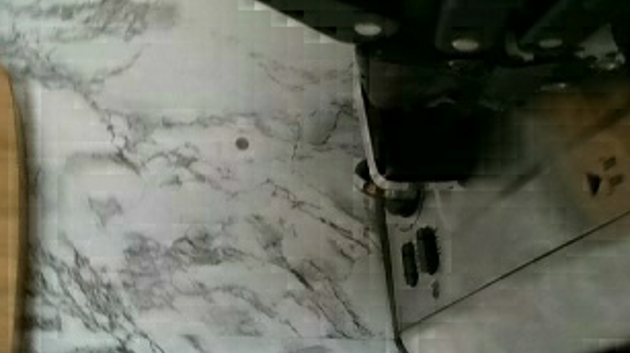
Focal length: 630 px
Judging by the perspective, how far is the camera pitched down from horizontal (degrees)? 61 deg
